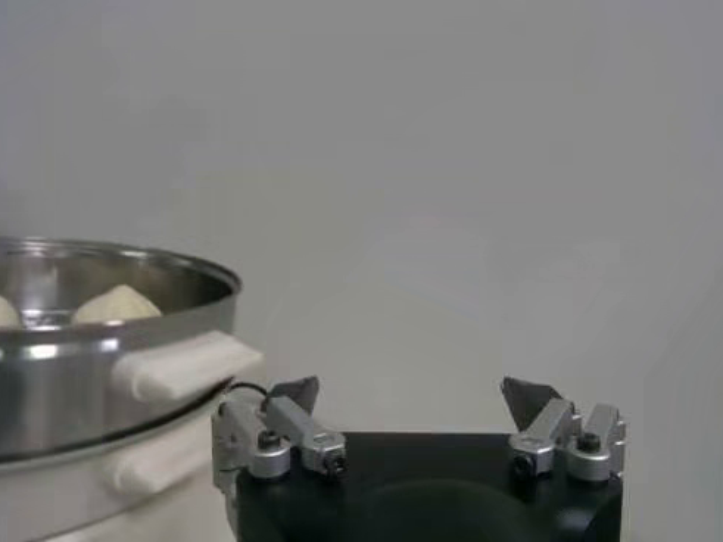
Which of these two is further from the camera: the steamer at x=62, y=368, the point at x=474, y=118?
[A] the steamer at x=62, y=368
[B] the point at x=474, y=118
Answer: B
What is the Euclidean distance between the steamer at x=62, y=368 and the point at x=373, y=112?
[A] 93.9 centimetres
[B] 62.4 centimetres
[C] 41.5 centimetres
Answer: C
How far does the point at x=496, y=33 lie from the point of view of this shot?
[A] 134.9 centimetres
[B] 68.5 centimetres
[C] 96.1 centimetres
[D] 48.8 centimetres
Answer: D
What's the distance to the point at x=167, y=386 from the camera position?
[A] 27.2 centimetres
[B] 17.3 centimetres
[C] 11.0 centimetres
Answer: A
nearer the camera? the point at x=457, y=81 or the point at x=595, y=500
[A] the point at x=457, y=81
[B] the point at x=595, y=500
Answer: B
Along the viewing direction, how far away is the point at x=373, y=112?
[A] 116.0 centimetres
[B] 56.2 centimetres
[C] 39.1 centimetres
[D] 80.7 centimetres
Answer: B
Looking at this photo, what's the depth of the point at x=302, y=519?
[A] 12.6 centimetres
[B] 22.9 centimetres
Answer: A
